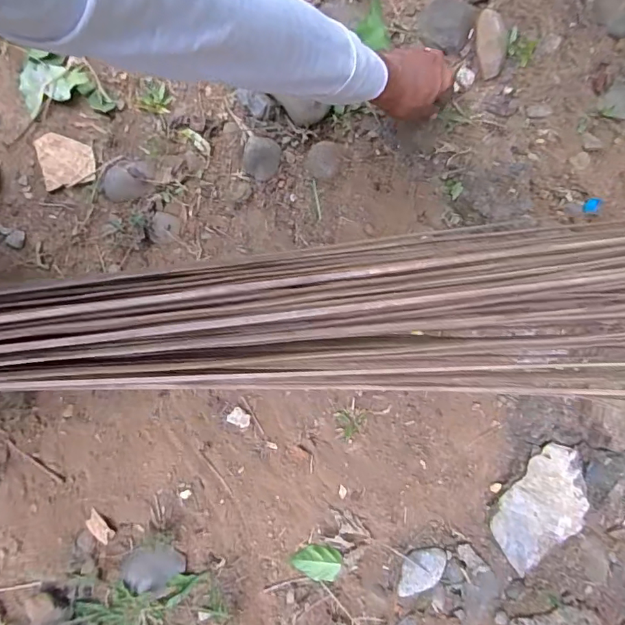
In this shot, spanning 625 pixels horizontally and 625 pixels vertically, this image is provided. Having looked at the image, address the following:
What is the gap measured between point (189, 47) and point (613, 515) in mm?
565

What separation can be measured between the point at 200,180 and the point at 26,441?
0.368 metres

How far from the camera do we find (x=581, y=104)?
559 millimetres

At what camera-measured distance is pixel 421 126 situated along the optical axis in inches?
22.00

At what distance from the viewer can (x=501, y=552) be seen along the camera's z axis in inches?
19.03

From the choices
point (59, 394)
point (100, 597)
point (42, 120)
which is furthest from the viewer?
point (42, 120)

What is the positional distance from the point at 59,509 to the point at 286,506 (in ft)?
0.829

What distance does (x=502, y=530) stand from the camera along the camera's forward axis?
48.0 centimetres

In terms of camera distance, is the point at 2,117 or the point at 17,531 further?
the point at 2,117

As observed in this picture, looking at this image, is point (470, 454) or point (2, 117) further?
point (2, 117)

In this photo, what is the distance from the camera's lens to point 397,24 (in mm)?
586

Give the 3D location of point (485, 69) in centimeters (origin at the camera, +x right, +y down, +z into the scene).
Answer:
(21.1, -29.5, 55.9)

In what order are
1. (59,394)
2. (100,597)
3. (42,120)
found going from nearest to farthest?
(100,597) < (59,394) < (42,120)

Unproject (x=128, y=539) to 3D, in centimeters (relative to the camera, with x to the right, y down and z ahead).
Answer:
(-20.2, 24.8, 50.5)

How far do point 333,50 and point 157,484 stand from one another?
464 millimetres

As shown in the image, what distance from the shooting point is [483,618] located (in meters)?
0.475

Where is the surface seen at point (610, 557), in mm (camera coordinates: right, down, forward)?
(304, 250, 470)

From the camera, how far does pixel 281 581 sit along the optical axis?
499 millimetres

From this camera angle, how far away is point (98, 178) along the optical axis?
1.871 feet

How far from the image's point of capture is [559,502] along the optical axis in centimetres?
47.1

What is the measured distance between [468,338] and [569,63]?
1.199 ft

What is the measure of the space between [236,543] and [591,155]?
1.981 ft

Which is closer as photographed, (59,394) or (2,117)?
(59,394)
